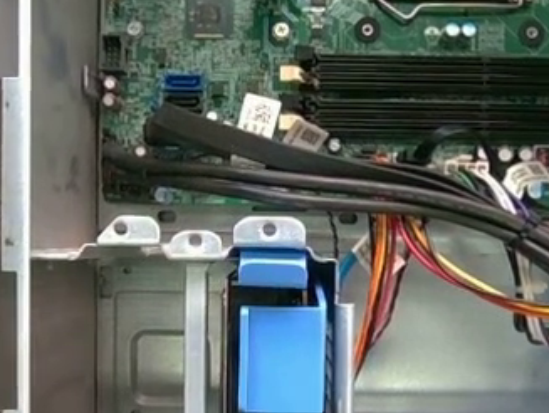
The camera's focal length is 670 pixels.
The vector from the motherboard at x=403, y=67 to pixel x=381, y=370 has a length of 0.141 m.
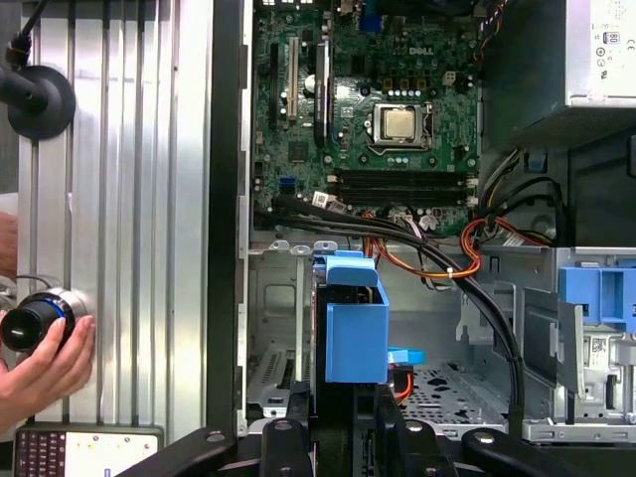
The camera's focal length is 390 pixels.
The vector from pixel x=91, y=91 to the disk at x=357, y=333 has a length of 0.464 m.
